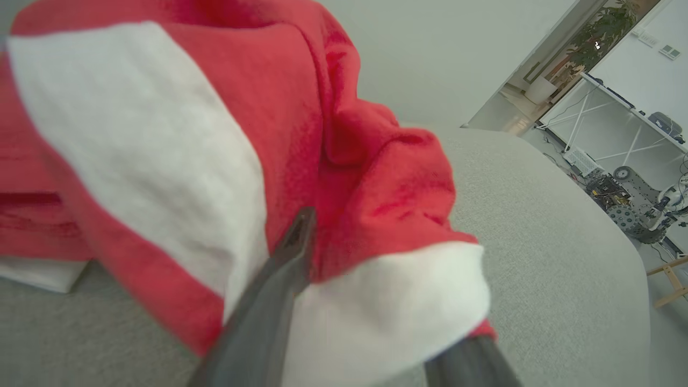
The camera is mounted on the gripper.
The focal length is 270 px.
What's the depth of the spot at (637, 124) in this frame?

2.27 metres.

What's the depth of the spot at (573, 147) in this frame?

2.69 metres.

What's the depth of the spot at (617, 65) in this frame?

2.42 metres.

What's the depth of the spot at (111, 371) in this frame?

0.11 metres.

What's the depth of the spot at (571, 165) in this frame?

2.61 metres.

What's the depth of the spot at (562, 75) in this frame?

3.35 metres.

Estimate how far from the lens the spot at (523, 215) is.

I'd say 0.36 metres.

